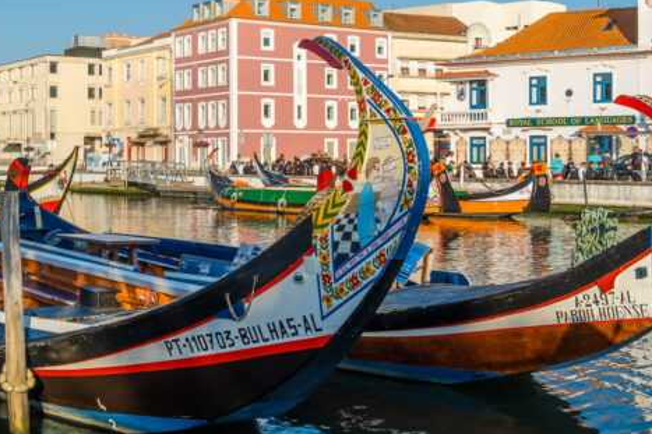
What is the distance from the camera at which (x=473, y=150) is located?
47521mm

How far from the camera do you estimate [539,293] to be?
36.1ft

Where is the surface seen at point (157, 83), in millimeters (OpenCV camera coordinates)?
(-12795, -10145, 72101)

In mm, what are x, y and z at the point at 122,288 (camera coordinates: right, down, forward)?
(-2486, 867, 11711)

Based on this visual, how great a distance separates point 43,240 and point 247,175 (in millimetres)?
37666

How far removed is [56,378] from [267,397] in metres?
2.35

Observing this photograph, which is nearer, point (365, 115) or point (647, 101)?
point (365, 115)

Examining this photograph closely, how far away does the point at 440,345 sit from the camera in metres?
11.6

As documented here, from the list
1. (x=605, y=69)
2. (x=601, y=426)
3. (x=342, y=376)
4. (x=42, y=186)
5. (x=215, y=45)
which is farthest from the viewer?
(x=215, y=45)

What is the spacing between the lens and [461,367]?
11666mm

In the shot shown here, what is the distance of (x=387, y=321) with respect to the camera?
11.9 m

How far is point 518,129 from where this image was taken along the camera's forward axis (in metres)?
46.1

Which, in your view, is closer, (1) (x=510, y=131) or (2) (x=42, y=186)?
(2) (x=42, y=186)

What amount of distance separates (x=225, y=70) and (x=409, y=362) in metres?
52.4

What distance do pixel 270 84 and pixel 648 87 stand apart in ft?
89.4

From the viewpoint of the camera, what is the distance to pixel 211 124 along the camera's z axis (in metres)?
64.6

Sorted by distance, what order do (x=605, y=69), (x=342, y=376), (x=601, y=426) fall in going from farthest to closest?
1. (x=605, y=69)
2. (x=342, y=376)
3. (x=601, y=426)

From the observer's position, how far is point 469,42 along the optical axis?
2558 inches

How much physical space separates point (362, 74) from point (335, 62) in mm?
339

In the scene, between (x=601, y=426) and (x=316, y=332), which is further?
(x=601, y=426)

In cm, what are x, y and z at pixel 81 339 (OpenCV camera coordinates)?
(-239, 120, 941)

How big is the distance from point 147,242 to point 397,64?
56331mm

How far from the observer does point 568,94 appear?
4468 centimetres
